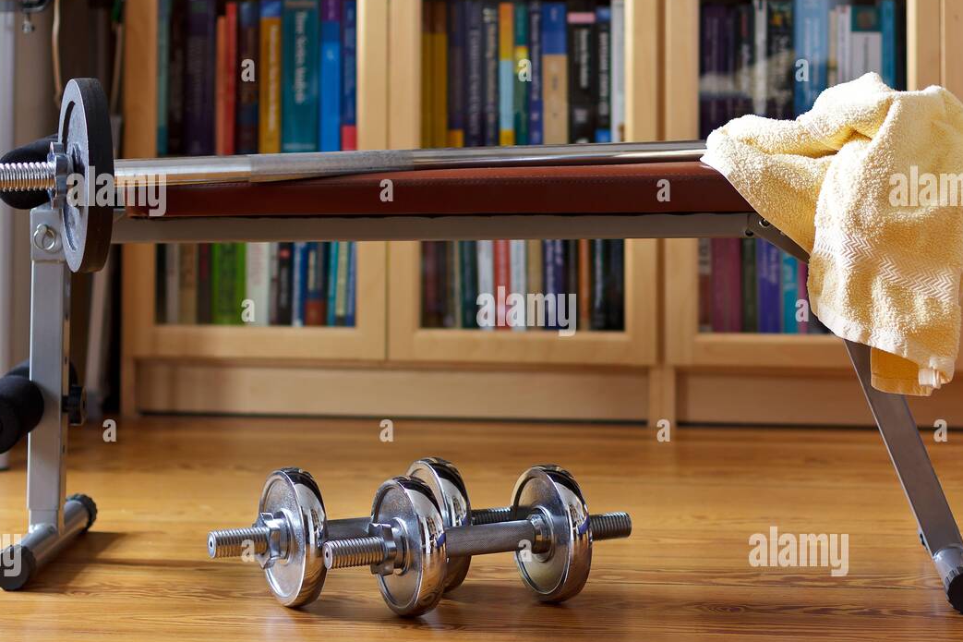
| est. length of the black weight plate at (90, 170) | 0.2 m |
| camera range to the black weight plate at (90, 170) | 1.9 m |
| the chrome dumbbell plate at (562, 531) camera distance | 1.9 m |
